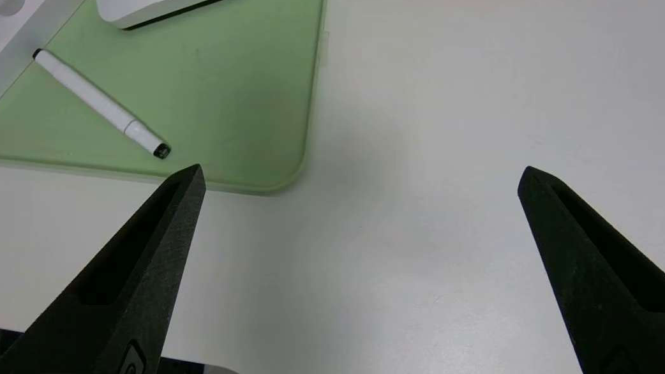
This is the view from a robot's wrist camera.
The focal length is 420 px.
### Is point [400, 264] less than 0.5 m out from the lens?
Yep.

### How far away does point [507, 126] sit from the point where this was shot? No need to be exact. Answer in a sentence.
The depth is 0.33 m.

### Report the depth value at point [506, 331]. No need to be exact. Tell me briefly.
Depth: 0.31 m.

